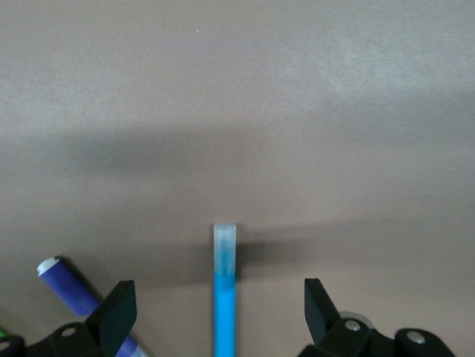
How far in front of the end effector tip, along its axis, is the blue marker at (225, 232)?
3.1 cm
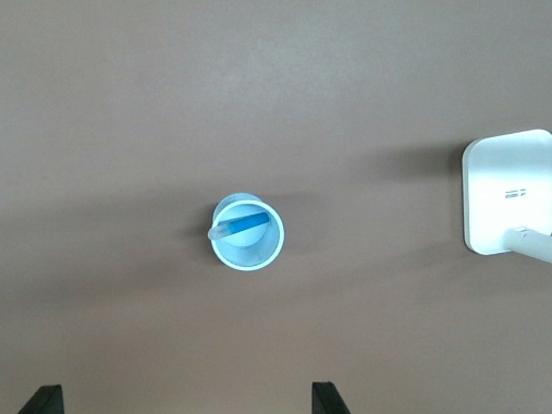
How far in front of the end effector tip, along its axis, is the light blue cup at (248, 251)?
41.5 cm
